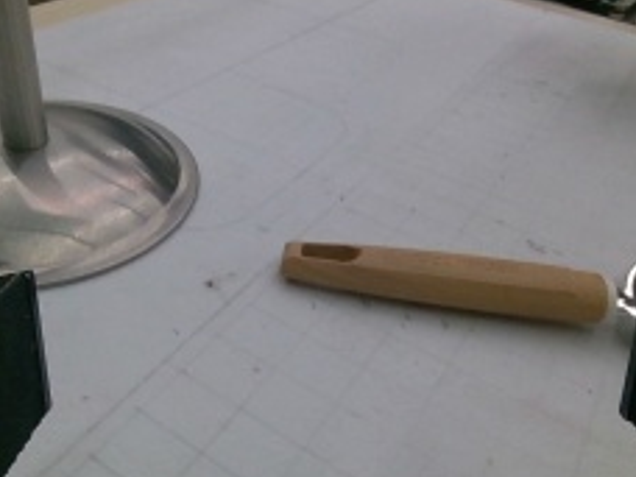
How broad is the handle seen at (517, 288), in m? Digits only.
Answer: 0.019
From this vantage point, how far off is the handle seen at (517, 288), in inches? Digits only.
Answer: 8.7
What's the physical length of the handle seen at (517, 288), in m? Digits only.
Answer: 0.123
